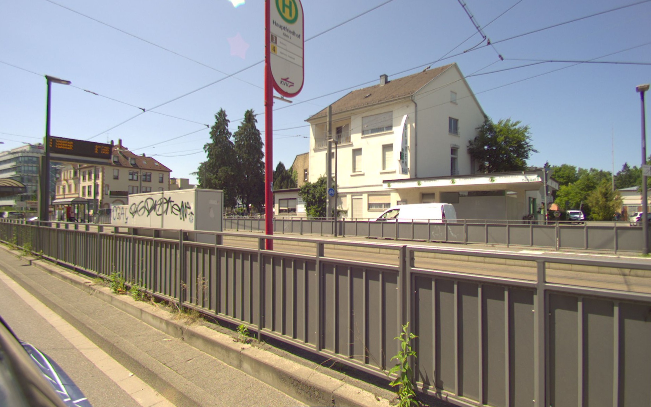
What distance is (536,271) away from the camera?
835 cm

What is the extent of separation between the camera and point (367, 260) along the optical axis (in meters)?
10.5

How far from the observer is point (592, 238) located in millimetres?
10261

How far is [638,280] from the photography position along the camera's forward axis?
23.6 ft

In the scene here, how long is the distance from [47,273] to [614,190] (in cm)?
7611

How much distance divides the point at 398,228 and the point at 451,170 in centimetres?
1663

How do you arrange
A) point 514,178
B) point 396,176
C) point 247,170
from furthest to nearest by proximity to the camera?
point 247,170 → point 396,176 → point 514,178

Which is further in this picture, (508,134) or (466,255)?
(508,134)

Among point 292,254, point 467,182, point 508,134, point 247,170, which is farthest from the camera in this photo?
point 247,170

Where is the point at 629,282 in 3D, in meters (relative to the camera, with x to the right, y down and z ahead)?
(6.49, 1.63, 7.10)

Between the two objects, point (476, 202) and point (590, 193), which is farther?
point (590, 193)

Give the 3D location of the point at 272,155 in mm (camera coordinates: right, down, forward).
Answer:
(-468, -447, 3319)

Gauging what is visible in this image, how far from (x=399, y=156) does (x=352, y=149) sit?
563 cm

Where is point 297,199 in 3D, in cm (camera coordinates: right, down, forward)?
(-225, -30, 3362)

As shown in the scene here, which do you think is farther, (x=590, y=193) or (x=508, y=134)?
(x=590, y=193)

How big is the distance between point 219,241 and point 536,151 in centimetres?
3234

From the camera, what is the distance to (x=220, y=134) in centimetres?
4860

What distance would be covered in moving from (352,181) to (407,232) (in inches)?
613

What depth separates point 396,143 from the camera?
26.8 m

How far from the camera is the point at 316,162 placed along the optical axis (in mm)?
32249

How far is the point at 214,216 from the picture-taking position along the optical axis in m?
4.03

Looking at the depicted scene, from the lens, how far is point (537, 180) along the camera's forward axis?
18741 mm

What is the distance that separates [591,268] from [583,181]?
66.3m
